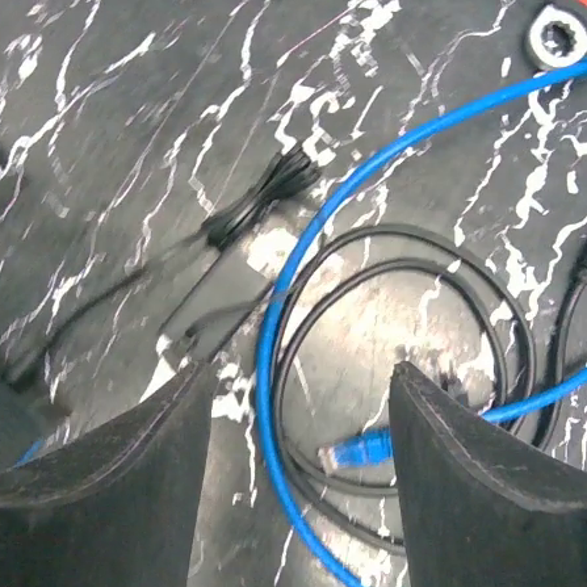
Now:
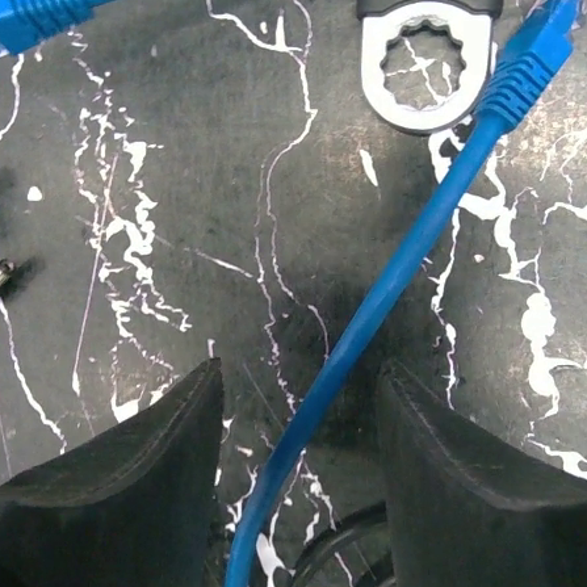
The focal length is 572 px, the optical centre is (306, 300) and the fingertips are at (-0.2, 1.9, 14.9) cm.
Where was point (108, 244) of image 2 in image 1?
[358, 9]
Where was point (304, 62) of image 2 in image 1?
[506, 6]
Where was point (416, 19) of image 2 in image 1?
[566, 21]
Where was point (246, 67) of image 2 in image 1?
out of view
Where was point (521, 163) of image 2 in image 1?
[565, 110]
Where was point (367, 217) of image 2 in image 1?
[491, 85]
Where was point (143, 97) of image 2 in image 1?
out of view
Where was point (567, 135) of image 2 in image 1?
out of view
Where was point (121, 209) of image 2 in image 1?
out of view
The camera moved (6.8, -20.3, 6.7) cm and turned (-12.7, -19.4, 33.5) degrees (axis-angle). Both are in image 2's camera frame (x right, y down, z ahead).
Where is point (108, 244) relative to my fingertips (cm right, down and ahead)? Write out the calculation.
Same point in image 1: (358, 9)
Lens distortion: small
Without the rotation = (358, 9) rotated by (12.7, 19.4, -33.5) degrees = (325, -220)
Parallax in y = -220 - 244 = -464 px
Pixels from centre = -220 - 300 = -520 px
Depth = (focal length * move down - pixels from centre * move ahead) / parallax = (572 * (-20.3) - (-520) * 6.7) / (-464) = (-11611.6 - (-3484)) / (-464) = -8127.6 / (-464) = 17.5 cm
Right of the camera = (x - centre x) * depth / focal length = (108 - 306) * 17.5 / 572 = -6.1 cm
Down from the camera = (y - centre y) * depth / focal length = (244 - 300) * 17.5 / 572 = -1.7 cm
From the fingertips = (right, down, depth) - fingertips = (-6.1, -1.7, 17.5) - (-0.2, 1.9, 14.9) = (-5.9, -3.6, 2.6) cm
Is that point where the fingertips would close? no
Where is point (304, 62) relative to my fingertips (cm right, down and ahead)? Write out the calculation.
Same point in image 1: (506, 6)
Lens distortion: small
Without the rotation = (506, 6) rotated by (12.7, 19.4, -33.5) degrees = (483, -393)
Parallax in y = -393 - 62 = -455 px
Pixels from centre = -393 - 300 = -693 px
Depth = (focal length * move down - pixels from centre * move ahead) / parallax = (572 * (-20.3) - (-693) * 6.7) / (-455) = (-11611.6 - (-4643.1)) / (-455) = -6968.5 / (-455) = 15.3 cm
Right of the camera = (x - centre x) * depth / focal length = (304 - 306) * 15.3 / 572 = -0.1 cm
Down from the camera = (y - centre y) * depth / focal length = (62 - 300) * 15.3 / 572 = -6.4 cm
From the fingertips = (right, down, depth) - fingertips = (-0.1, -6.4, 15.3) - (-0.2, 1.9, 14.9) = (0.1, -8.3, 0.4) cm
Is that point where the fingertips would close? no
